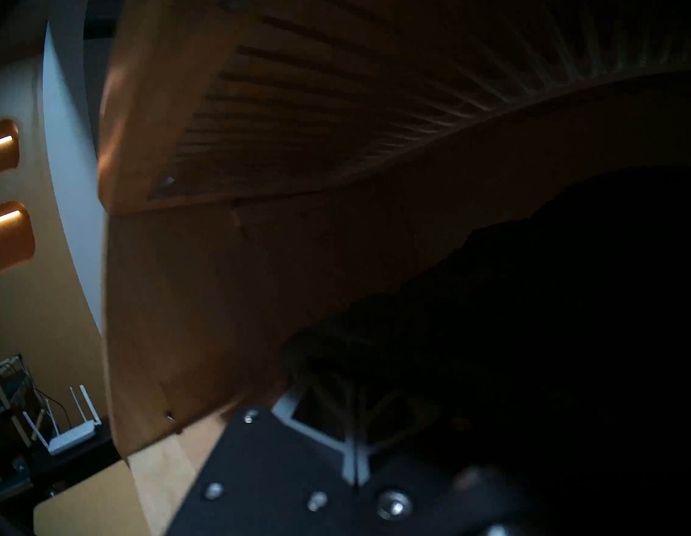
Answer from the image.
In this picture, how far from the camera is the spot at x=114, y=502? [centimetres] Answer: 32.5
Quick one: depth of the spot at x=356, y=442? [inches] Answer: 2.6
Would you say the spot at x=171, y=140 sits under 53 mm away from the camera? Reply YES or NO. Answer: NO
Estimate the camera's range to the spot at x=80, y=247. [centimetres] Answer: 107.3
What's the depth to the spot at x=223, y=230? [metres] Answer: 0.228
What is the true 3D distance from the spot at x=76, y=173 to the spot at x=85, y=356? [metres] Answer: 1.076
